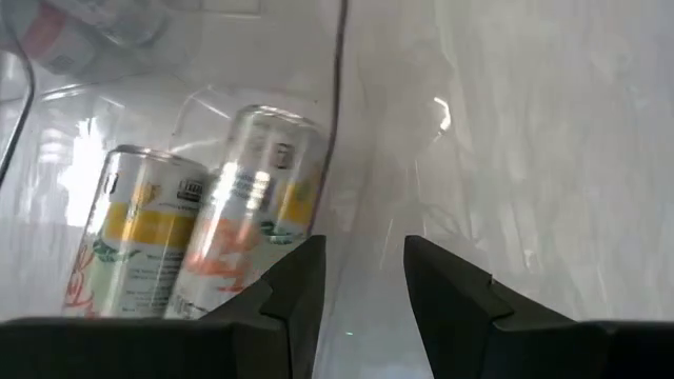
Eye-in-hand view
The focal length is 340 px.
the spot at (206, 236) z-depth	0.148 m
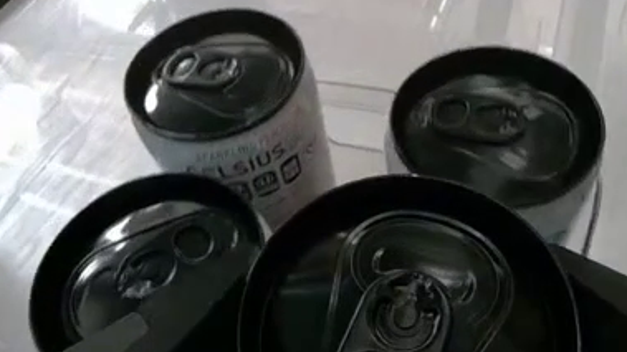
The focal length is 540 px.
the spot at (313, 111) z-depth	0.165 m
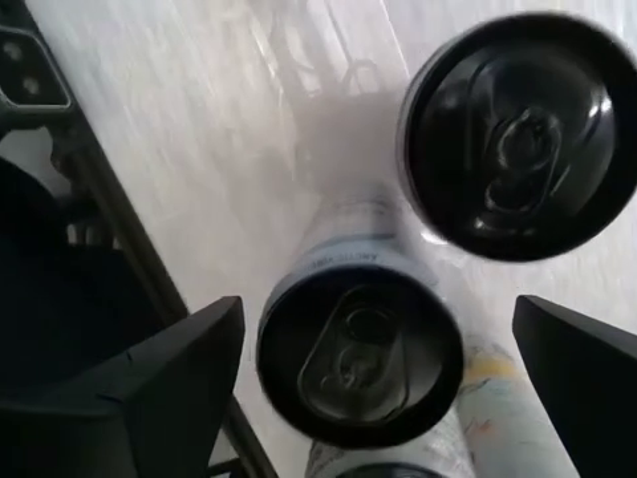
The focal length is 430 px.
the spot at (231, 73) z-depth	0.250 m
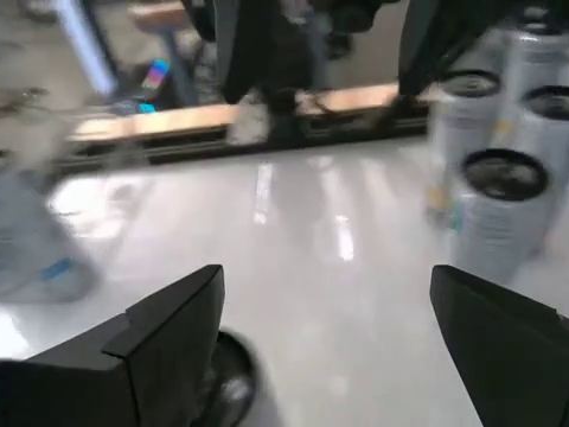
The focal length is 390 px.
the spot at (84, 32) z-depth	2.263 m
